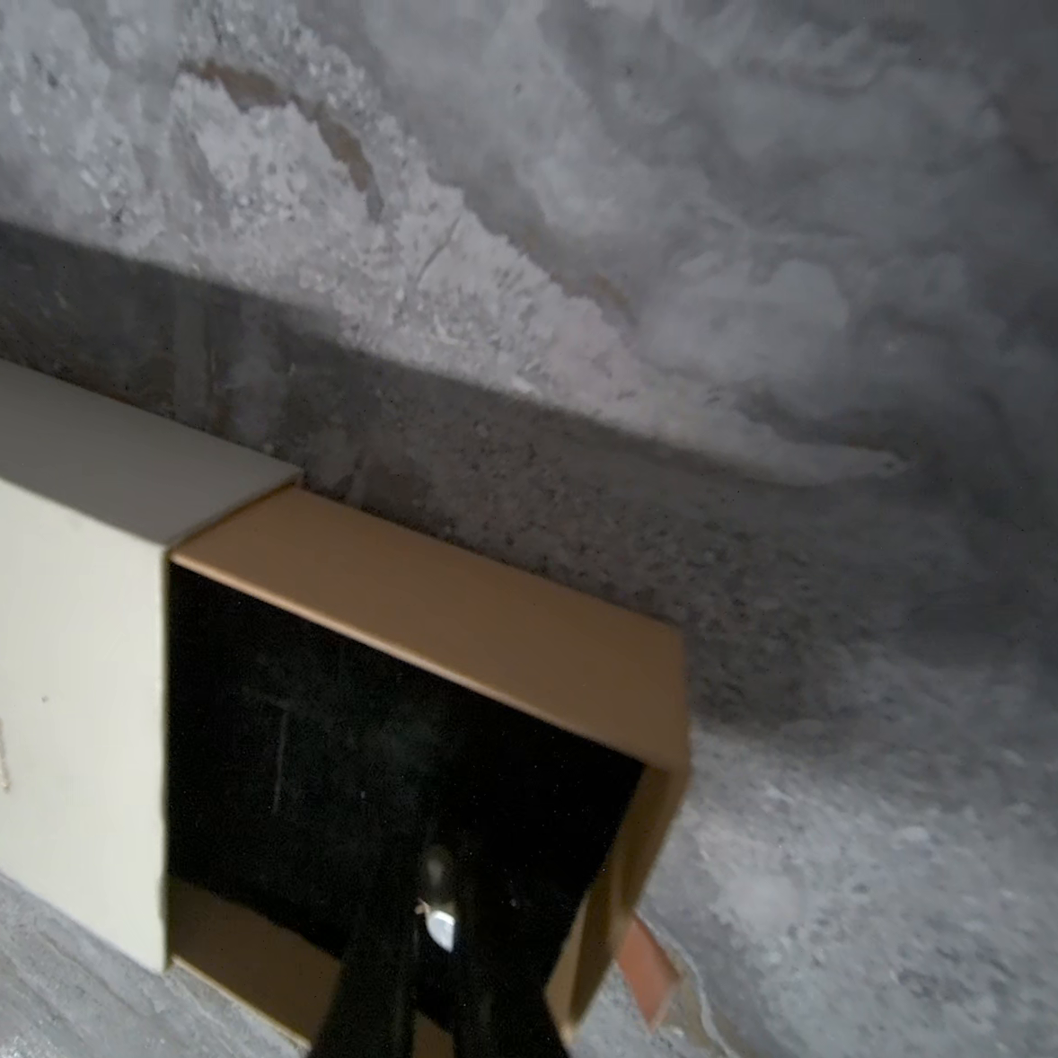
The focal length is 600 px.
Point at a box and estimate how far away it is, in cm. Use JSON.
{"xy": [111, 626], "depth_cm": 9.0}
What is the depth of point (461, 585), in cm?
9.1
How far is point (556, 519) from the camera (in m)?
0.10
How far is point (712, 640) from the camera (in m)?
0.10
